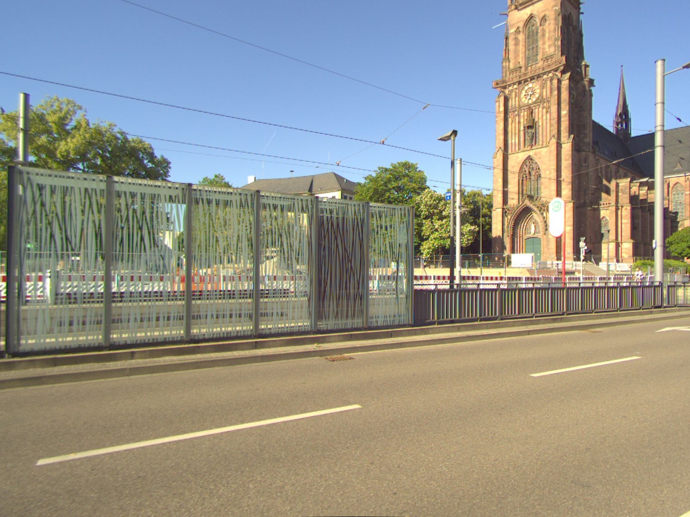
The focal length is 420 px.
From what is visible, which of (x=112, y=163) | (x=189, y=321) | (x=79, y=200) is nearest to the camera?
(x=79, y=200)

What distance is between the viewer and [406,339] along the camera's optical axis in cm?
888

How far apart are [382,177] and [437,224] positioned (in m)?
12.3

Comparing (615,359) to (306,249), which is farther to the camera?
(306,249)

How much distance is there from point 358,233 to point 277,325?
2.53m

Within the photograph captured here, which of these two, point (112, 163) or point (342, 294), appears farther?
point (112, 163)

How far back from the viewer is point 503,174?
72.4 meters

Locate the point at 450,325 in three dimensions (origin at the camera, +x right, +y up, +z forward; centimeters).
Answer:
(254, -155, 1012)

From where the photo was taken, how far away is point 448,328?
33.0 ft

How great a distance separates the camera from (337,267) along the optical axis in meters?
8.93

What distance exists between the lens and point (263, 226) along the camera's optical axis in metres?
8.04

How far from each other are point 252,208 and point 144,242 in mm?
1909

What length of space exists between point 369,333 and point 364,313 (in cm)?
42

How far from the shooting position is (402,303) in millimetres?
9504

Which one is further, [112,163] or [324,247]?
[112,163]

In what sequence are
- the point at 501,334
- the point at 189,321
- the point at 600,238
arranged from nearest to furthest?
the point at 189,321, the point at 501,334, the point at 600,238

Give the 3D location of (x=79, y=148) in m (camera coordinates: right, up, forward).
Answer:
(-30.39, 12.06, 49.57)

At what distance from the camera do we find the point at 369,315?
35.0 feet

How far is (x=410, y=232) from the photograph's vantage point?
9646 mm

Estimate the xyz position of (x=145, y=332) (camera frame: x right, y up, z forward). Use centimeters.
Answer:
(-335, -120, 724)

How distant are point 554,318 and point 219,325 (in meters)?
9.14

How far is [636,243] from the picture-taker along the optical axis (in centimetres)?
7052

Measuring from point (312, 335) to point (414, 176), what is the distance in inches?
2493
